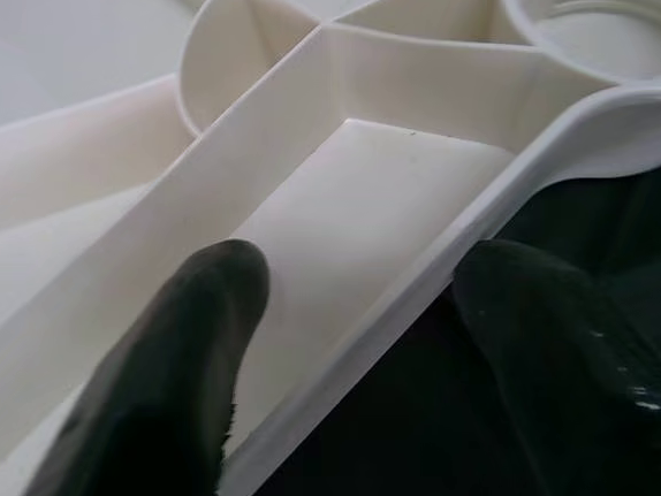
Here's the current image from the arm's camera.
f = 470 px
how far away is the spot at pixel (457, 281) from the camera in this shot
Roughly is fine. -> Depth: 4 in.
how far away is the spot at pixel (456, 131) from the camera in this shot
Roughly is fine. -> Depth: 5 in.
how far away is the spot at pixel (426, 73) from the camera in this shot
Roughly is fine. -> Depth: 5 in.
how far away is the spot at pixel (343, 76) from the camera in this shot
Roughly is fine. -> Depth: 5 in.
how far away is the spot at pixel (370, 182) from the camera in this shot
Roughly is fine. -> Depth: 5 in.
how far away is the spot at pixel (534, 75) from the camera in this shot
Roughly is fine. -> Depth: 4 in.
